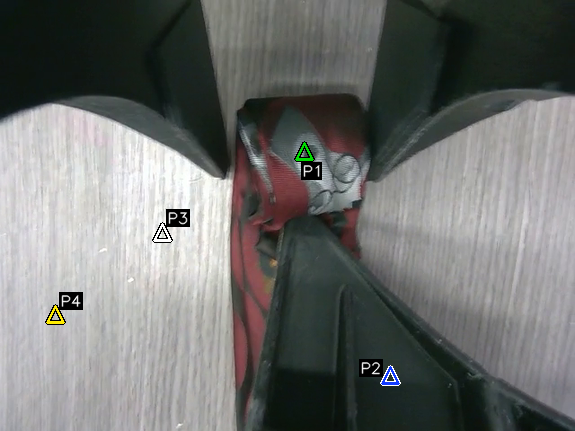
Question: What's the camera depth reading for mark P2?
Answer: roughly 3.8 inches

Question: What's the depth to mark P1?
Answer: roughly 4.7 inches

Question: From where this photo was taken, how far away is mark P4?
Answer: roughly 6.5 inches

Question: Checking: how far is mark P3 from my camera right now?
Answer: roughly 6.2 inches

